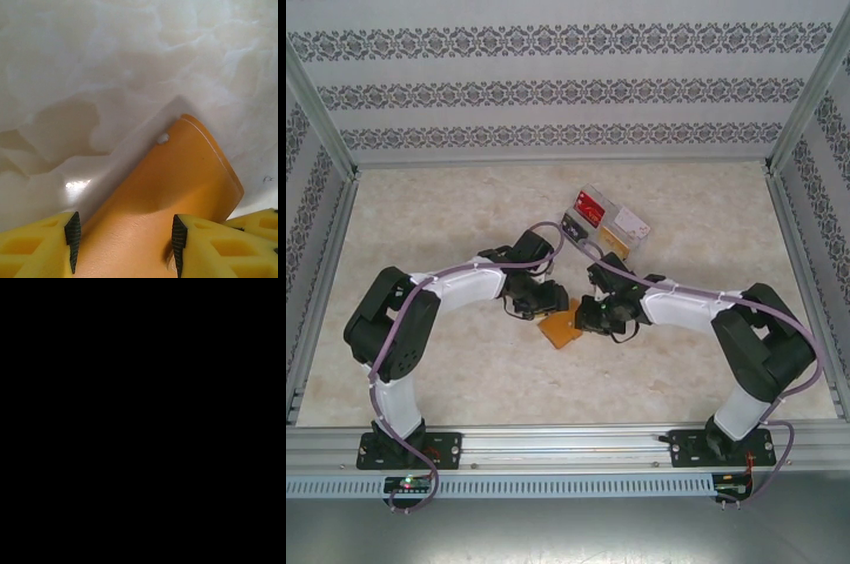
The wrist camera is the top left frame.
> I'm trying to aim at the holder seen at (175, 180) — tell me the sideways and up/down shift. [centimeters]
2.2 right, then 0.9 up
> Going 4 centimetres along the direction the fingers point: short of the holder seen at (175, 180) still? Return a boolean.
false
